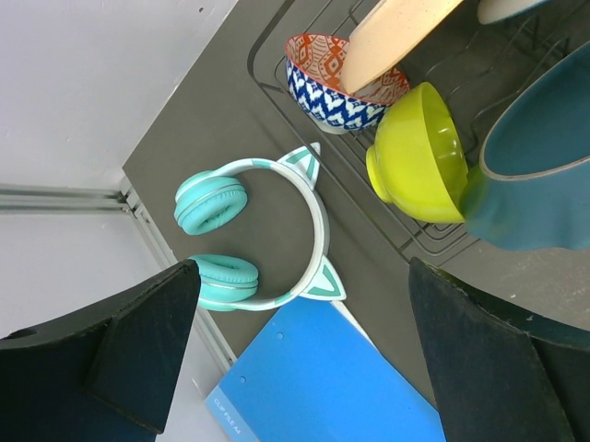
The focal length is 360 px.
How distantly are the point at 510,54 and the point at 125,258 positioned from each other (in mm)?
565

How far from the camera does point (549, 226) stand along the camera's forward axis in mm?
179

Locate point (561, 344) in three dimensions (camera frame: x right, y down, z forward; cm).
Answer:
(4.5, 2.1, 6.1)

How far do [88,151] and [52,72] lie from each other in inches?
5.37

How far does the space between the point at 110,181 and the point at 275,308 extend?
14.25 inches

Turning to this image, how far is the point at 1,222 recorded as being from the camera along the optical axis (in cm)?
46.1

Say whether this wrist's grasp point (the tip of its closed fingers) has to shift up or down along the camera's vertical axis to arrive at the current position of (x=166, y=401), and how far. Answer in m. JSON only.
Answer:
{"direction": "down", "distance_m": 0.039}

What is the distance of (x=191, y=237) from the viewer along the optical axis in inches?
20.10

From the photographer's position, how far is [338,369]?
40.2 centimetres

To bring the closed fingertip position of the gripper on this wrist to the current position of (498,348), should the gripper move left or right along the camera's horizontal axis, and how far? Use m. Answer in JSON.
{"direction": "right", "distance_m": 0.041}

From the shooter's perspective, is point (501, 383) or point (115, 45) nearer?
point (501, 383)

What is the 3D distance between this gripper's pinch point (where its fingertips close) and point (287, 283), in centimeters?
29.3

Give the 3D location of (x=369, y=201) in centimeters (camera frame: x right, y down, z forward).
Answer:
(7.5, -2.2, 38.9)

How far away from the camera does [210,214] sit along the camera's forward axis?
1.355 ft

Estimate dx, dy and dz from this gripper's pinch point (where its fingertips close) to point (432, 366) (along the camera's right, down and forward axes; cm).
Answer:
(4.3, 2.9, -3.0)

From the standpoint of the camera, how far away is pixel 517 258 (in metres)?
0.325

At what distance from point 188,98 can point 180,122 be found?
3.7 cm

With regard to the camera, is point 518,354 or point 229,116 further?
point 229,116

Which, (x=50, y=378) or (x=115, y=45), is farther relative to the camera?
(x=115, y=45)

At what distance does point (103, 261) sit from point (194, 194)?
9.06 inches

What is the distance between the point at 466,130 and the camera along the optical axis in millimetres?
341

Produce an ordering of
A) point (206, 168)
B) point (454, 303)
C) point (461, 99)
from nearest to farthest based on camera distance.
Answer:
point (454, 303) → point (461, 99) → point (206, 168)

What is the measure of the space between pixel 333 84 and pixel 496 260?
221mm

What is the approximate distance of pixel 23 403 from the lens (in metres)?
0.062

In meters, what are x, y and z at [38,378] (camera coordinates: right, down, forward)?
(-0.046, 0.028, 0.063)

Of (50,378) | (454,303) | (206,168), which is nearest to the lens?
(50,378)

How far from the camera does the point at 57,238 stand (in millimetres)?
503
